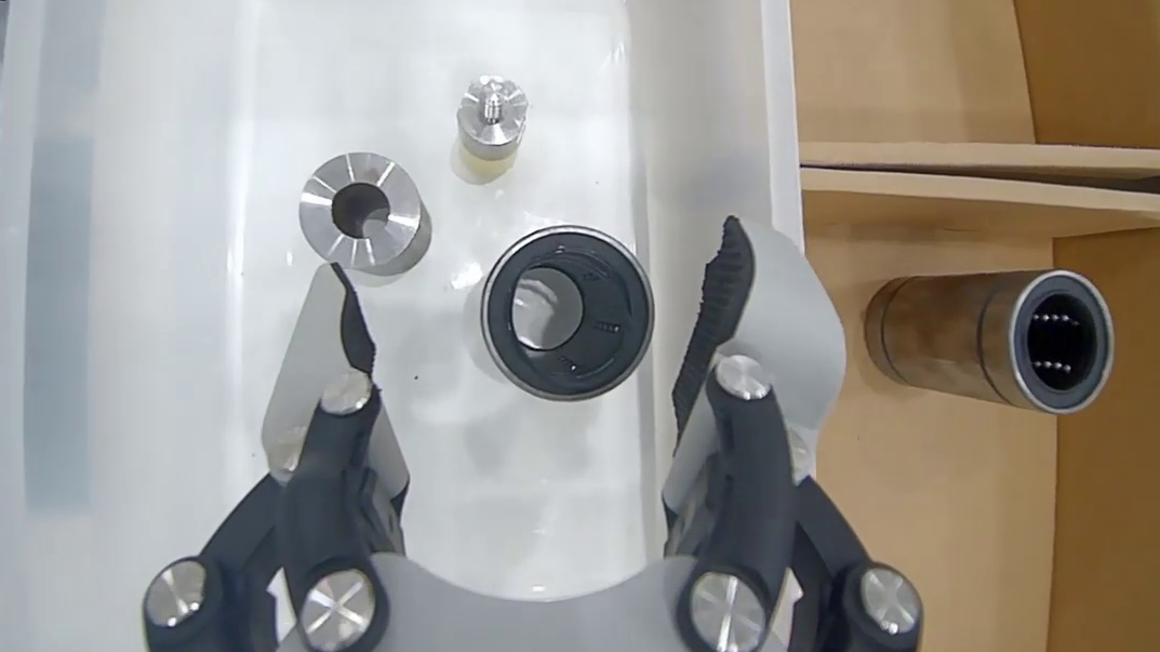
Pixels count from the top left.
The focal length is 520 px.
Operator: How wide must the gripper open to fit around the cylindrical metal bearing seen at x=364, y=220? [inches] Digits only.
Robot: 1.5
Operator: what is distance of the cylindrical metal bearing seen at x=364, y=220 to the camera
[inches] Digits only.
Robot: 6.6
